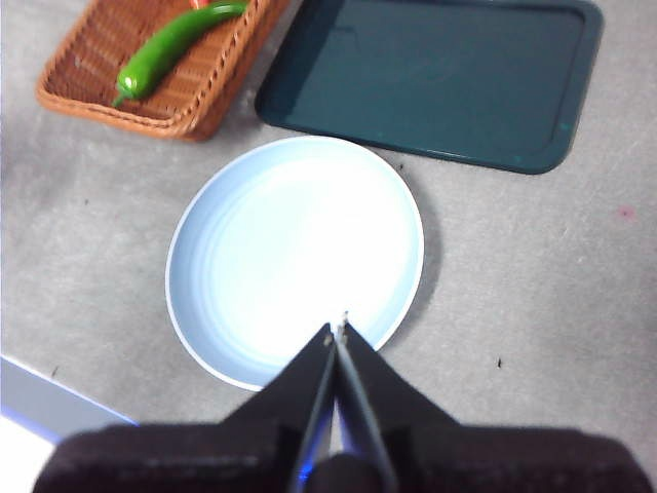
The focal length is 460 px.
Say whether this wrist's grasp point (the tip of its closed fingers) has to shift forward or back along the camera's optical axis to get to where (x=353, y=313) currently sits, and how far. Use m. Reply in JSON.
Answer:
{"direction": "forward", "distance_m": 0.212}

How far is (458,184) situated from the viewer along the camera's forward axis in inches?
13.85

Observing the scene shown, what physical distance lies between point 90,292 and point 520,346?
1.143 feet

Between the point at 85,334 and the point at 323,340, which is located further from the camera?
the point at 85,334

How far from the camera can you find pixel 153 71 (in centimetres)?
43.1

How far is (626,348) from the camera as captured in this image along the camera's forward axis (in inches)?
11.13

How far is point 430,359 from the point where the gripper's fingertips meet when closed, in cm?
20.3

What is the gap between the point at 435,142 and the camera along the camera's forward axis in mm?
363

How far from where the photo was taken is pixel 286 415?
0.266 feet

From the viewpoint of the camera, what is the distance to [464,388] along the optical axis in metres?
0.30

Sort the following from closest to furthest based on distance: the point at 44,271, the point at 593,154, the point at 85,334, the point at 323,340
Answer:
the point at 323,340 < the point at 593,154 < the point at 85,334 < the point at 44,271

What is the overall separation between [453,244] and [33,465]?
14.35 inches

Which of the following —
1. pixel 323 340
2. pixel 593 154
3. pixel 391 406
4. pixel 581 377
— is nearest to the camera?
pixel 391 406

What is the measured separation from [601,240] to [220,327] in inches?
10.99

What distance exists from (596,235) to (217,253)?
28.4cm

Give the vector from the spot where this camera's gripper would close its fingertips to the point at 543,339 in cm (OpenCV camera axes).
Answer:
(13.1, 3.1, 17.4)

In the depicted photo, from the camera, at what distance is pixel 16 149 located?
49.7cm

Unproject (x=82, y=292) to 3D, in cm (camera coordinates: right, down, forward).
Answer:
(-22.1, 4.1, 40.5)

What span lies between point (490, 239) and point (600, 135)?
0.11m

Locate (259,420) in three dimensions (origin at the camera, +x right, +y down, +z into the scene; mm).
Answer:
(-13, 30, 79)

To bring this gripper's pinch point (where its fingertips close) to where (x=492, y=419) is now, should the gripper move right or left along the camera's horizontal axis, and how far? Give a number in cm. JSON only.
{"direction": "right", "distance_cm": 9.5}

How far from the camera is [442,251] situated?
13.23 inches

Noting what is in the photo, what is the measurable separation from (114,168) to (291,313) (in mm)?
242

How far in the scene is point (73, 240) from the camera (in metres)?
0.43

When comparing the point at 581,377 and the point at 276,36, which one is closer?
the point at 581,377

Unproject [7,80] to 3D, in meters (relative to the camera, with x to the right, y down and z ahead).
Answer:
(-0.390, -0.195, 0.547)

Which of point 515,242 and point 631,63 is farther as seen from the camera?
point 631,63
